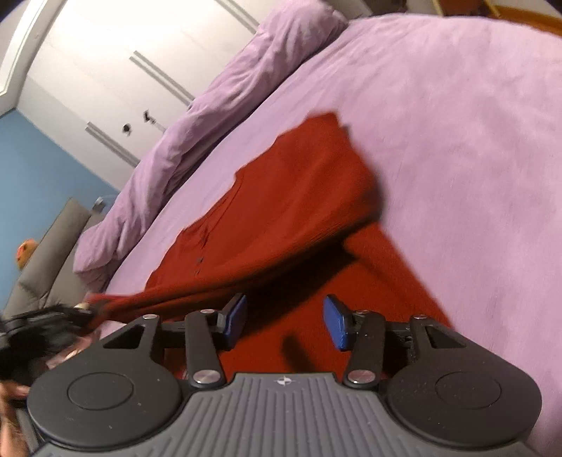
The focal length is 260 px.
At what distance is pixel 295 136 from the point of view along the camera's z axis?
317 mm

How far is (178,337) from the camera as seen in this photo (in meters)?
0.08

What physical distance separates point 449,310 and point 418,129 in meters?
0.16

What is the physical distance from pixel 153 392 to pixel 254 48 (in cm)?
92.9

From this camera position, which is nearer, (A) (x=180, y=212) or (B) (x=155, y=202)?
(A) (x=180, y=212)

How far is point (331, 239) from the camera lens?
16.1 centimetres

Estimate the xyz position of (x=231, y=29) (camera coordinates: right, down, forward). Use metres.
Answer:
(-0.404, -1.559, 1.464)

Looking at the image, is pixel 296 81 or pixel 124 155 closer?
pixel 296 81

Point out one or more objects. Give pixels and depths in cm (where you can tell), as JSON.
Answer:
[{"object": "red garment", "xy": [281, 197], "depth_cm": 29.2}, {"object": "grey chair", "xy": [53, 253]}, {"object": "purple bed sheet", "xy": [457, 140], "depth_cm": 15.8}, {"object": "rumpled purple duvet", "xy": [211, 105], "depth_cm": 69.8}, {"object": "flat red cloth", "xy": [369, 267], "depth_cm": 14.5}, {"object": "blue wall", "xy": [35, 168]}]

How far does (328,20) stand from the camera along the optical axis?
1.848 feet

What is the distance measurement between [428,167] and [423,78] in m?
0.15

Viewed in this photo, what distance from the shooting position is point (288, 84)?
1.992 ft

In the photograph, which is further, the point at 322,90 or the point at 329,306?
the point at 322,90

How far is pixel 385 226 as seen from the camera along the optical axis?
172 mm

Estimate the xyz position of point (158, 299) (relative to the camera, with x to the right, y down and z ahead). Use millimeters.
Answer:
(-90, 43, 167)

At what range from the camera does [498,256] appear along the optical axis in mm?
100

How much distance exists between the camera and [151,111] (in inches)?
70.71

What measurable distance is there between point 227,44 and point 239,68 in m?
1.28
